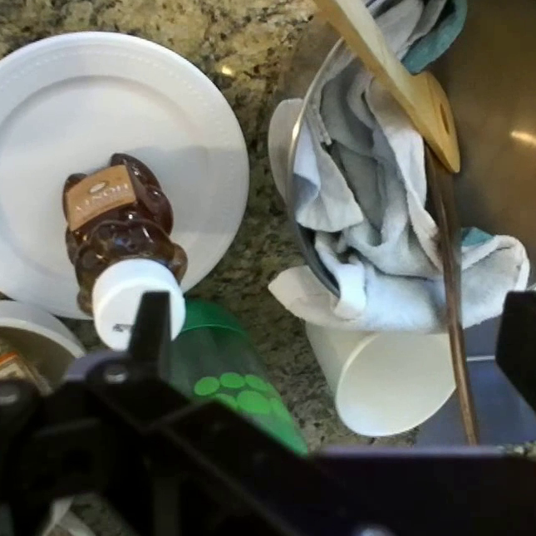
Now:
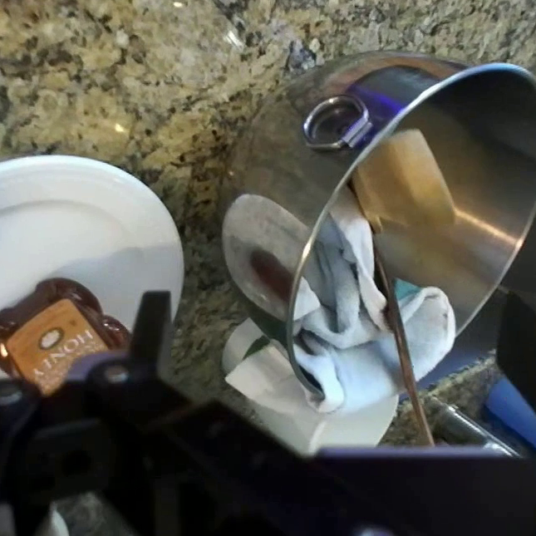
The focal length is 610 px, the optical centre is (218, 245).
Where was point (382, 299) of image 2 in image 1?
[432, 225]
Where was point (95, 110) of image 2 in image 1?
[173, 5]
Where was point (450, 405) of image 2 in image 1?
out of view
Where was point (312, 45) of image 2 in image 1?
out of view
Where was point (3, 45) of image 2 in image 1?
out of view
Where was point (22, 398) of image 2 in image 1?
on the gripper
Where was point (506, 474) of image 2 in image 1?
on the gripper
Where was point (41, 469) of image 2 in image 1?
on the gripper
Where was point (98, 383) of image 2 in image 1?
on the gripper
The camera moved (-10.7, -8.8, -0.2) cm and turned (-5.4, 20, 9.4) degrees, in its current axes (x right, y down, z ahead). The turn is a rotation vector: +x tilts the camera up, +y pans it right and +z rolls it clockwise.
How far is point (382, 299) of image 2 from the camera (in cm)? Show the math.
Same point in image 1: (432, 225)
Lens distortion: small
Without the rotation = (432, 225) rotated by (5.4, -20, -9.4) degrees = (202, 153)
Parallax in x = 202 - 382 = -180 px
Pixels from centre = 202 - 218 = -16 px
Depth = (focal length · move right - pixels from centre · move ahead) / parallax = (610 · (-10.7) - (-16) · (-0.2)) / (-180) = (-6527 - 3.2) / (-180) = -6530.2 / (-180) = 36.3 cm
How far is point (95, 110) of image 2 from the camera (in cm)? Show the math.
Same point in image 1: (173, 5)
Lens distortion: small
Without the rotation = (173, 5) rotated by (5.4, -20, -9.4) degrees = (-116, -64)
Parallax in x = -116 - 95 = -211 px
Pixels from centre = -116 - 218 = -334 px
Depth = (focal length · move right - pixels from centre · move ahead) / parallax = (610 · (-10.7) - (-334) · (-0.2)) / (-211) = (-6527 - 66.8) / (-211) = -6593.8 / (-211) = 31.3 cm
